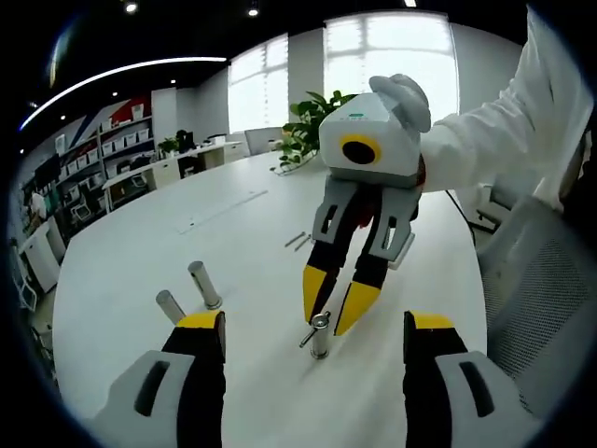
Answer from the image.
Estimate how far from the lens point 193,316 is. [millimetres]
84
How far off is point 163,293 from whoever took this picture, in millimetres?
150
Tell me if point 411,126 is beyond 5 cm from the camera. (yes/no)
yes
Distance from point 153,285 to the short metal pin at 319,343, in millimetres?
276
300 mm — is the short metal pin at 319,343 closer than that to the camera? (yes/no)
yes
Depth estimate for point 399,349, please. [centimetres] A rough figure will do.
16
